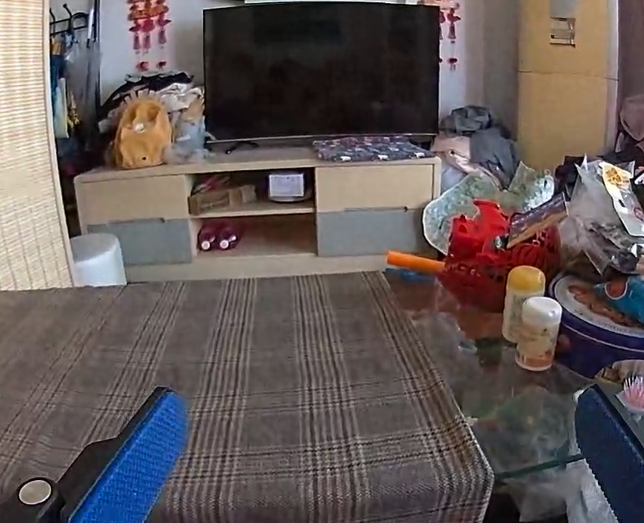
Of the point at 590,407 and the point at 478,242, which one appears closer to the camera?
the point at 590,407

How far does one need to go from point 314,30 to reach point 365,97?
0.393m

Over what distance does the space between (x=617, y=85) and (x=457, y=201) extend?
0.920 meters

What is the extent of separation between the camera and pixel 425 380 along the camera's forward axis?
0.543 meters

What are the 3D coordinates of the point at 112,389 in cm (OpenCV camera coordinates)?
(-26.2, 15.7, 54.2)

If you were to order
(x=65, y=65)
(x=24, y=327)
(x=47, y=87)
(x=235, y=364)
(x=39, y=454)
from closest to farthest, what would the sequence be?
(x=39, y=454) → (x=235, y=364) → (x=24, y=327) → (x=47, y=87) → (x=65, y=65)

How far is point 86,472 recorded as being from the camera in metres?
0.081

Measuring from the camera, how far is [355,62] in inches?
80.14

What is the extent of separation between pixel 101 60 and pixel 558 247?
227.5 cm

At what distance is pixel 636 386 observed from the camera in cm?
45.0

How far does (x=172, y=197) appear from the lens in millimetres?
1807

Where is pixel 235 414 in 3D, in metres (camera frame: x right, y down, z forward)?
(-0.097, 0.165, 0.500)

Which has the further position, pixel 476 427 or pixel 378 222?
pixel 378 222

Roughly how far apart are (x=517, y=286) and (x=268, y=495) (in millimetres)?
404

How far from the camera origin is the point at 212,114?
6.802 ft

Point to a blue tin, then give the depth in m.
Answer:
(635, 339), 0.467 m

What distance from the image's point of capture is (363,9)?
1968mm

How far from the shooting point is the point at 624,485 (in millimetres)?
76
